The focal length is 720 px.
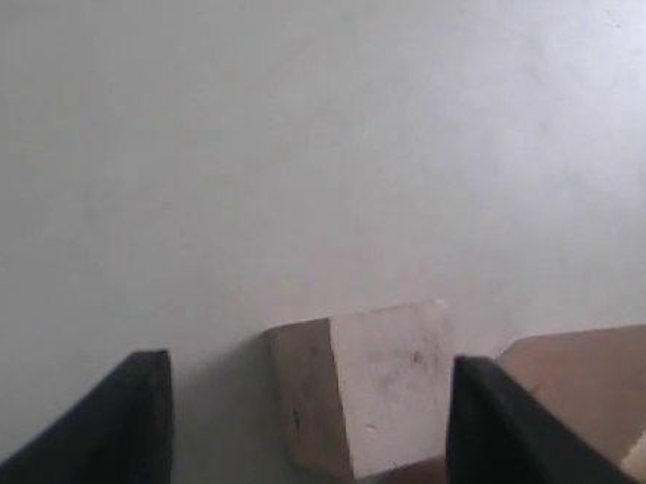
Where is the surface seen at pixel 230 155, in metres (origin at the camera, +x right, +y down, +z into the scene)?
(-0.029, -0.027, 0.224)

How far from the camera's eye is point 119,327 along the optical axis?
0.199 meters

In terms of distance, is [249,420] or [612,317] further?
[612,317]

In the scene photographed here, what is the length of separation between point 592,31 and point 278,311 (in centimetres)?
19.7

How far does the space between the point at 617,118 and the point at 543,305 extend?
97 mm

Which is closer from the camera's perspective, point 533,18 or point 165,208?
point 165,208

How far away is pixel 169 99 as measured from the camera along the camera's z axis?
21.8cm

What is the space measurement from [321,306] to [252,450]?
1.88 inches

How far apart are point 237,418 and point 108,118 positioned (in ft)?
0.309

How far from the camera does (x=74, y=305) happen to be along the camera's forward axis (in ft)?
0.637

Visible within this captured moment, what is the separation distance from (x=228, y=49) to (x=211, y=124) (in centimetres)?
2.7

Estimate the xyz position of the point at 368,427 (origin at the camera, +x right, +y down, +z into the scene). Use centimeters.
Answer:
(1.1, 4.6, 18.1)

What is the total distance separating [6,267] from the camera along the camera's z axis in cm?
18.8

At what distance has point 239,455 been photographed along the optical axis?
0.681 ft

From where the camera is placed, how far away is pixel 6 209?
0.626ft

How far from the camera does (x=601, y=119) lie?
0.308m

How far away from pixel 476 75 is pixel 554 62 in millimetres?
44

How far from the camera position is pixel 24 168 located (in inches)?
7.67

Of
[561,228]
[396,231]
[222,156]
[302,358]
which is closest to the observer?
[302,358]

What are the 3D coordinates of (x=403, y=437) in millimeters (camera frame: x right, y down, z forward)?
(20, 49, 185)

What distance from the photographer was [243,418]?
21.0 centimetres

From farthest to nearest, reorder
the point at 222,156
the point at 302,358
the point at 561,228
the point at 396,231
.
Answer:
the point at 561,228 → the point at 396,231 → the point at 222,156 → the point at 302,358

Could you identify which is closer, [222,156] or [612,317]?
[222,156]
